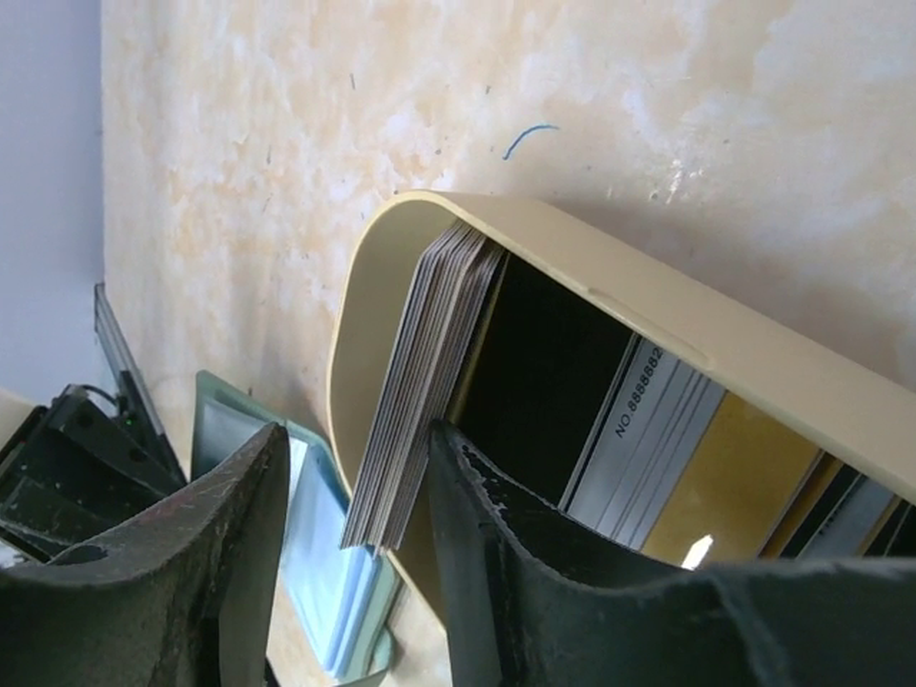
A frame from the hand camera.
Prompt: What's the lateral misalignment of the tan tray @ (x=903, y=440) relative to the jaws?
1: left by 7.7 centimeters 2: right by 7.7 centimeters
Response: 2

